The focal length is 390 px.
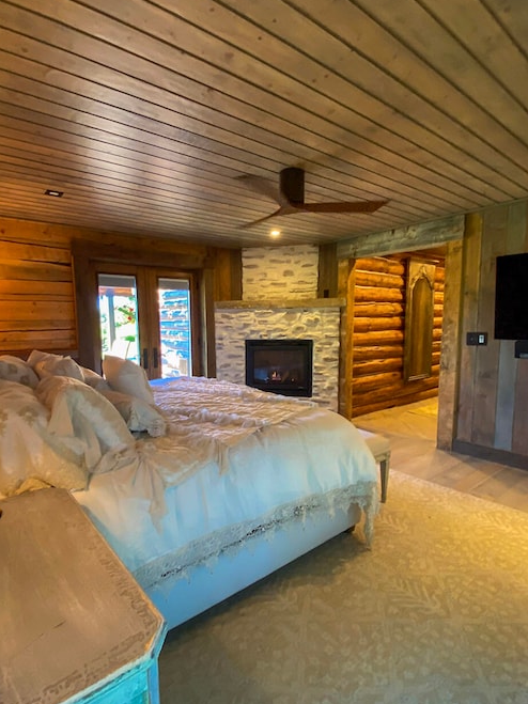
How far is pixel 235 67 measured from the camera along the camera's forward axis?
1615 millimetres

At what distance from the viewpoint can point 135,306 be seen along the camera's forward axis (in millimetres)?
4575

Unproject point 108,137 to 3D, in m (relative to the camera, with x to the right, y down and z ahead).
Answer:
(-0.86, -1.17, 2.14)

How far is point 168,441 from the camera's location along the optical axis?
194cm

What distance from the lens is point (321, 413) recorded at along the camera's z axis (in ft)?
7.87

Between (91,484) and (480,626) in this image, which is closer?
(91,484)

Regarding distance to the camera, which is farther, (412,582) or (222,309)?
(222,309)

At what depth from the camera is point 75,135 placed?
6.84ft

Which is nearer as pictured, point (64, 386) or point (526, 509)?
point (64, 386)

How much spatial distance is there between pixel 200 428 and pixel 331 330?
3249mm

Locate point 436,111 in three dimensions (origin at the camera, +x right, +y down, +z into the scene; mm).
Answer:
(835, -1172, 2024)

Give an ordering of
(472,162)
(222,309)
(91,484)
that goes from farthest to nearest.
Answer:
(222,309)
(472,162)
(91,484)

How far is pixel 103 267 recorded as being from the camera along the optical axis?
14.0ft

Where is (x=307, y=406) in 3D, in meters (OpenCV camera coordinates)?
(0.27, 0.36, 2.60)

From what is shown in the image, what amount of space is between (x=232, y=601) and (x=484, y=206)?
383 cm

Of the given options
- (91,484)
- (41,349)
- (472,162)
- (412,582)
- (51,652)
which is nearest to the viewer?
(51,652)

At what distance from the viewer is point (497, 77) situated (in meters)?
1.78

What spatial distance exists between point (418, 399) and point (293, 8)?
603cm

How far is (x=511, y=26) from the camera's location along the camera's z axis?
1498 mm

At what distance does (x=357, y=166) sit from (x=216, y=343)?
3090 millimetres

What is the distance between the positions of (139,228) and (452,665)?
418cm

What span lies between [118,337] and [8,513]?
11.3 feet

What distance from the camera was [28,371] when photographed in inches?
89.0
